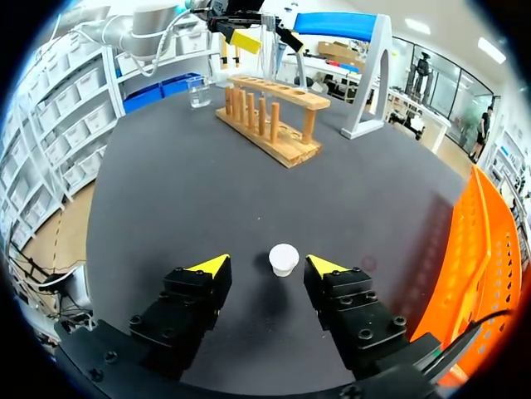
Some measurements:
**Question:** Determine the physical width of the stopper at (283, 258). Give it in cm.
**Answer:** 2.3 centimetres

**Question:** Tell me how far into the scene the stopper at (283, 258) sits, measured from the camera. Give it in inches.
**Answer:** 4.8 inches

